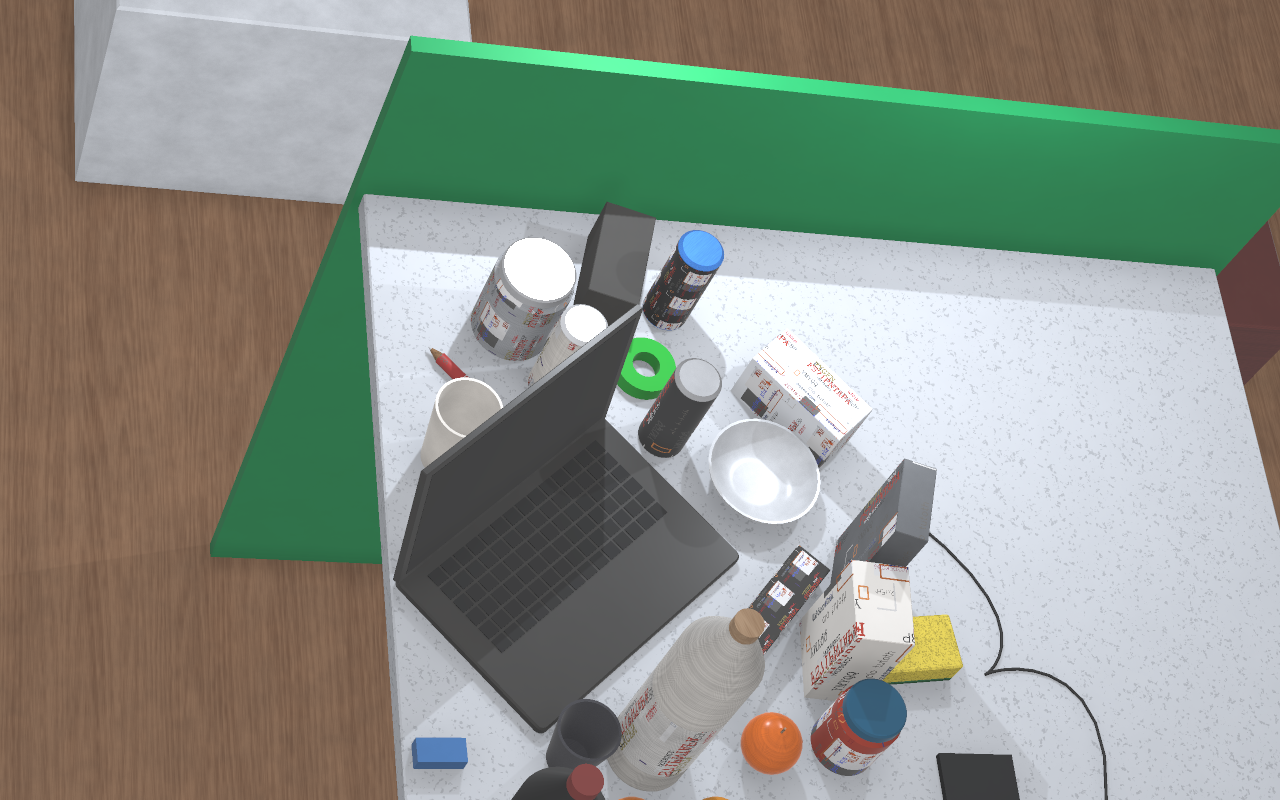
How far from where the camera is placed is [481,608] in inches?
107.25

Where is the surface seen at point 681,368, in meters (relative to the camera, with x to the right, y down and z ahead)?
(0.044, -0.033, 2.801)

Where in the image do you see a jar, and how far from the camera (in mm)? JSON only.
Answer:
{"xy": [858, 727], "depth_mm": 2690}

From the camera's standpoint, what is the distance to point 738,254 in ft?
10.084

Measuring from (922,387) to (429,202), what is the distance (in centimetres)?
60.5

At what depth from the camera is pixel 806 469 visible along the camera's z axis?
2926 millimetres

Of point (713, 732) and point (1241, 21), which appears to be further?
point (1241, 21)

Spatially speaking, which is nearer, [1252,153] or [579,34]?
[1252,153]

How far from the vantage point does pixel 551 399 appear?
2697mm

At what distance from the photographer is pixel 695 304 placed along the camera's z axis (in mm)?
2954

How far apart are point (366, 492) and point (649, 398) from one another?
75.7 centimetres

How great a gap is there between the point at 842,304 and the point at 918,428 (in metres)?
0.175

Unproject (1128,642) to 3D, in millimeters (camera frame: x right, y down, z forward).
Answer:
(547, 272, 2972)

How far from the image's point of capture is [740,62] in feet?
14.612

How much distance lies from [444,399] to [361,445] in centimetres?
72.4

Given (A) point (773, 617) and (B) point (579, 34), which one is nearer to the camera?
(A) point (773, 617)

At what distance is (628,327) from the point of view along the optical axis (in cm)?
273.7

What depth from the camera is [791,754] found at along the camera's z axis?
2708 millimetres
